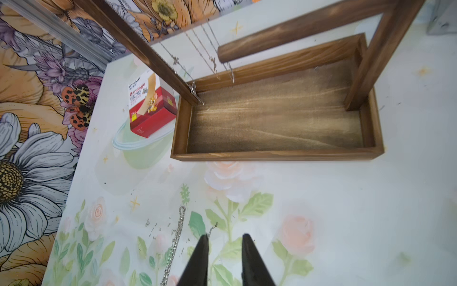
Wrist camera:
- left/right shift for the red bandage box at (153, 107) (metres): 0.157 left
- the red bandage box up/down offset (gripper frame) (metres): 0.009 up
- the red bandage box distance to camera (metres): 0.345
